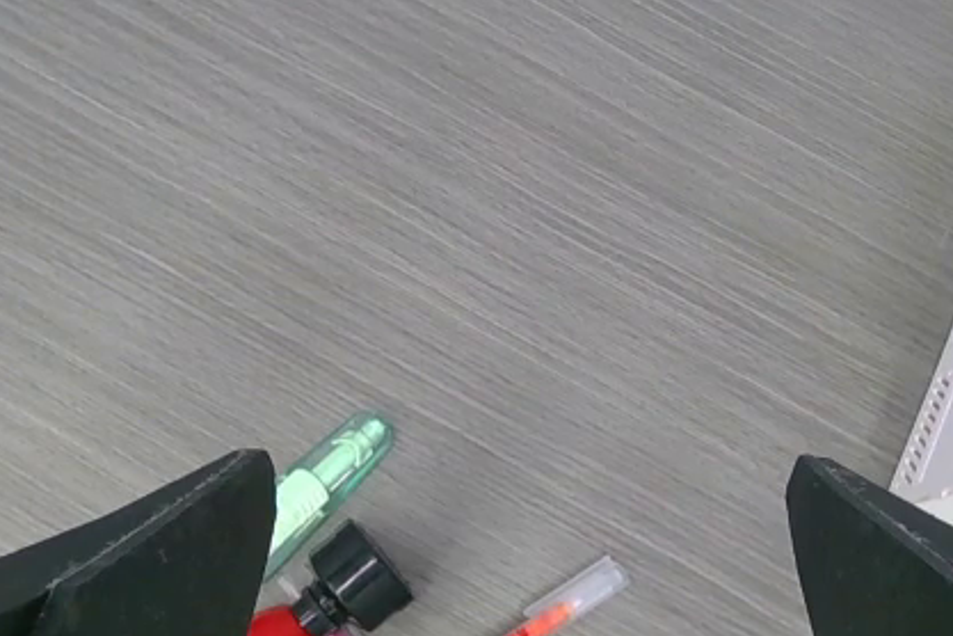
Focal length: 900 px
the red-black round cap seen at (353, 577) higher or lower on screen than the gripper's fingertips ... Lower
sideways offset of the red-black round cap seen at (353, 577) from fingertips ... Left 68 millimeters
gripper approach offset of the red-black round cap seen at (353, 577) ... 69 millimeters
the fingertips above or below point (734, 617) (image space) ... Above
